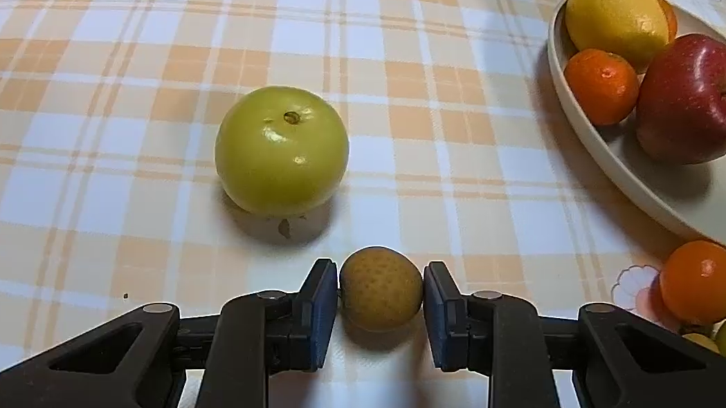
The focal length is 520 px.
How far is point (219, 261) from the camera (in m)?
0.176
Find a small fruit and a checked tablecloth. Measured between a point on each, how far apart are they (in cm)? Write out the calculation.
Small fruit: at (380, 297), depth ≈ 14.6 cm
Checked tablecloth: at (111, 68), depth ≈ 22.0 cm
Gap in the image plane ≈ 15.1 cm
Depth gap = 22.0 - 14.6 = 7.4 cm
Straight-line distance = √(gap in the image plane² + depth gap²) = √(15.1² + 7.4²) = 16.8 cm
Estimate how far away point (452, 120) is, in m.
0.239
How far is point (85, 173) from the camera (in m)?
0.185
